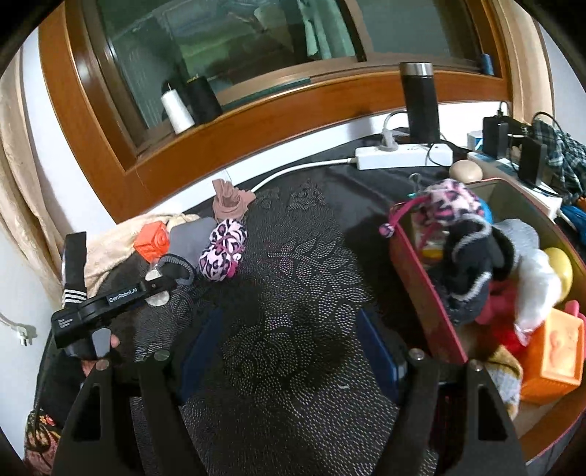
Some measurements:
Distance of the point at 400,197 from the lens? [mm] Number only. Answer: 286
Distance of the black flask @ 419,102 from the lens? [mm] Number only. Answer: 291
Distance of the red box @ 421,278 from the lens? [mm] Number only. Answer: 139
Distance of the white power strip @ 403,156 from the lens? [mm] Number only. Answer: 333
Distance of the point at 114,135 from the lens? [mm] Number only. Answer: 372
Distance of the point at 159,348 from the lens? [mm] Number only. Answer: 225
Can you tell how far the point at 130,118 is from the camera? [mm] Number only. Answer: 415
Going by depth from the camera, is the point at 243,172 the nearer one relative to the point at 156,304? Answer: No
